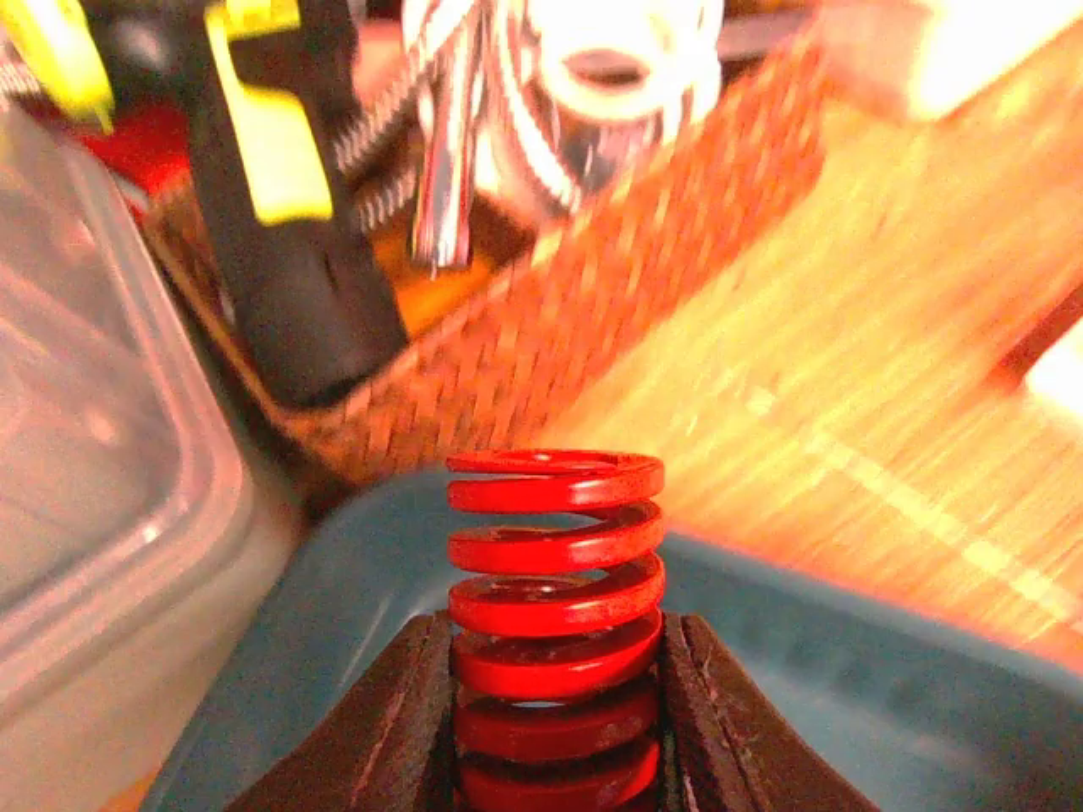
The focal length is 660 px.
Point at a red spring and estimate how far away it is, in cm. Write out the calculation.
Pixel: (554, 652)
Edges: (466, 630), (660, 630)
Size in the image = 660 - 466 = 194 px
Physical size ≈ 2.4 cm
Depth = focal length * physical size / size in the image = 660 * 2.4 / 194 = 8.2 cm
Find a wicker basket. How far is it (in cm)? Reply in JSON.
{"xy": [479, 381], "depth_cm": 23.6}
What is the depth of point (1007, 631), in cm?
21.3
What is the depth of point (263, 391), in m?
0.216
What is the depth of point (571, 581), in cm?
8.4
